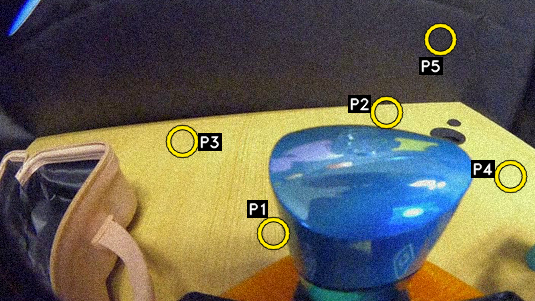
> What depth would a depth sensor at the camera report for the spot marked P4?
Approx. 179 mm
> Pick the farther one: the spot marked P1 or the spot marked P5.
The spot marked P5
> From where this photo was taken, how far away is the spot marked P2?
Approx. 352 mm
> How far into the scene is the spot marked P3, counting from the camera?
Approx. 343 mm
